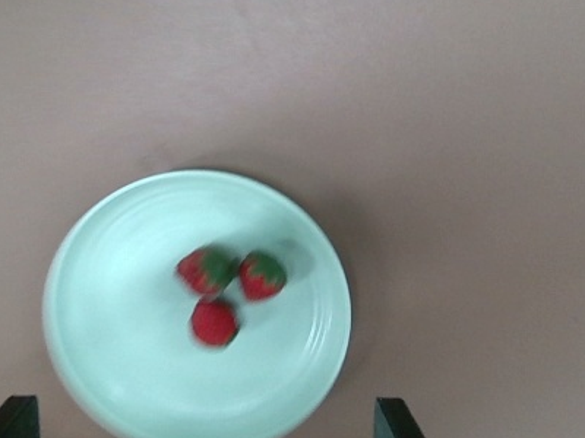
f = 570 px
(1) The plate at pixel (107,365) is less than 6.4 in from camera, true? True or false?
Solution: false
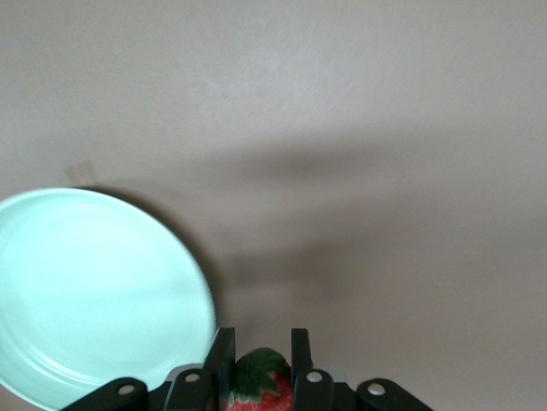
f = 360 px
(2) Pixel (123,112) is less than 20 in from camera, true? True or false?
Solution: true
